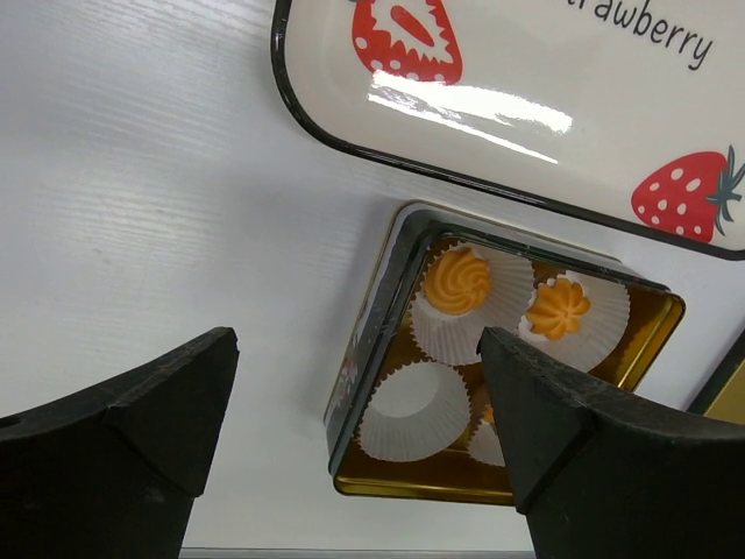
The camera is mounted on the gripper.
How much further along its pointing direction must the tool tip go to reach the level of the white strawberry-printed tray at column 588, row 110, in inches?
6.0 inches

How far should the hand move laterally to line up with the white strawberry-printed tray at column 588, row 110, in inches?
Right: 4.9 inches

